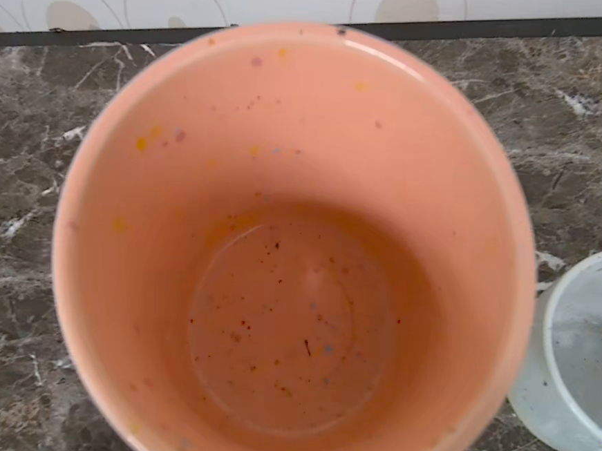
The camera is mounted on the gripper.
Where along the depth axis is the surface at 516,443, counting from the camera? Reply in plain English.
10.9 inches, roughly.
depth of the surface at 388,30
Reply in plain English.
It's 16.8 inches away.
does the surface at 413,81 exceed 2 inches in distance from the camera
Answer yes or no.
yes
